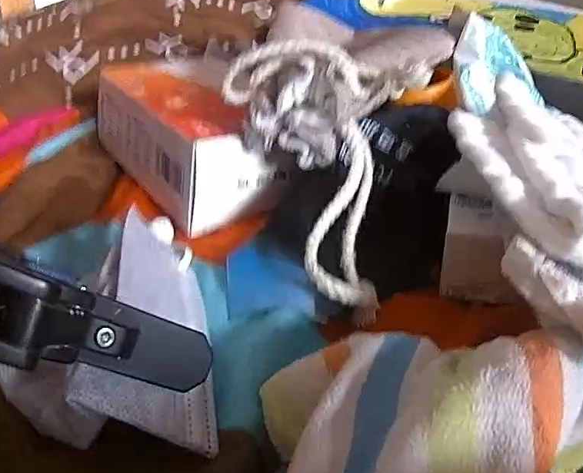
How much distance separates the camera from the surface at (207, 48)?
about 15.8 inches
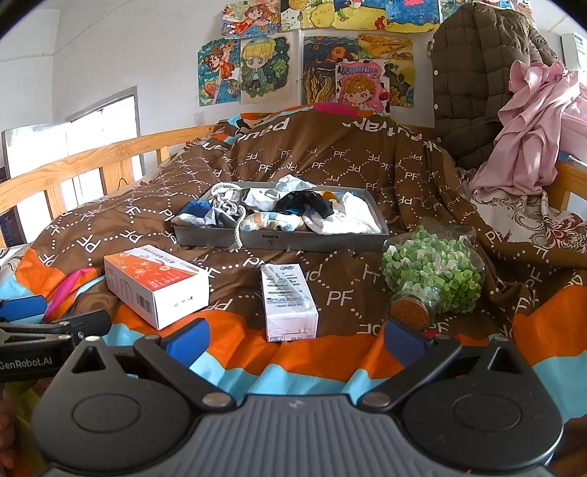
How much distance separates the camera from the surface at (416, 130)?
about 41.0 inches
